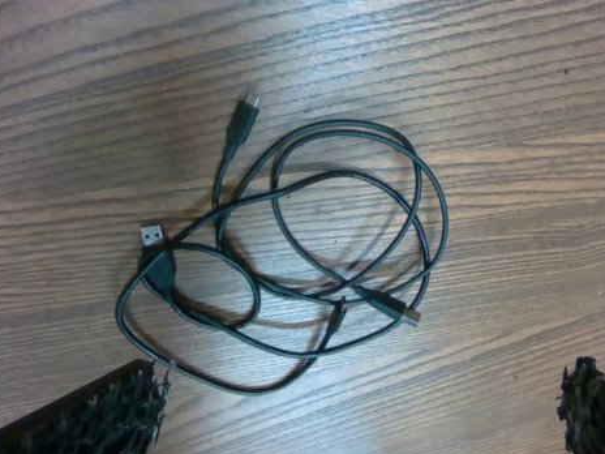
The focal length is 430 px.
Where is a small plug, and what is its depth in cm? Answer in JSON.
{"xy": [382, 300], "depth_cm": 29.3}
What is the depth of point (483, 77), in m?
0.277
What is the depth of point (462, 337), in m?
0.355
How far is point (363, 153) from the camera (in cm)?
27.8
